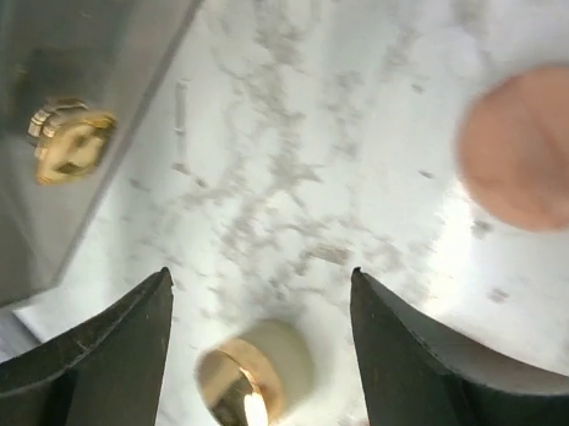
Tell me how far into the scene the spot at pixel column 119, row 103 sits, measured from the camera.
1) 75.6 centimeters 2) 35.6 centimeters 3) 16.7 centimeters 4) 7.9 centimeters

2) 35.6 centimeters

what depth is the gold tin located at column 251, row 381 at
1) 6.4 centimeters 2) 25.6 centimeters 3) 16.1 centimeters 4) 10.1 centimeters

2) 25.6 centimeters

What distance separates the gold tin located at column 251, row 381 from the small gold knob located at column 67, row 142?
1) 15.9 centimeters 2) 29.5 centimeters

1) 15.9 centimeters

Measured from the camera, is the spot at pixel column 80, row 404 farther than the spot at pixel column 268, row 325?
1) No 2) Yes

1) No

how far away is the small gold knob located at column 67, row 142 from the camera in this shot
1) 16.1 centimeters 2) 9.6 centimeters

1) 16.1 centimeters

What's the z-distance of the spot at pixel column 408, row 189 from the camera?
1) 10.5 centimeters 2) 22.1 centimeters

2) 22.1 centimeters

